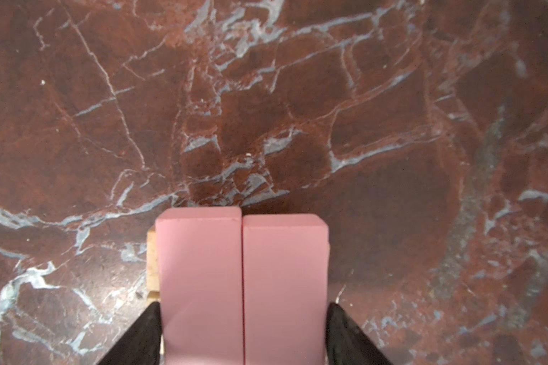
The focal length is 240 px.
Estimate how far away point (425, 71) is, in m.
0.105
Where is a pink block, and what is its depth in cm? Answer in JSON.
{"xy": [286, 248], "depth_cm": 8.4}
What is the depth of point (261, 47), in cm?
10.4
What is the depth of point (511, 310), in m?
0.118
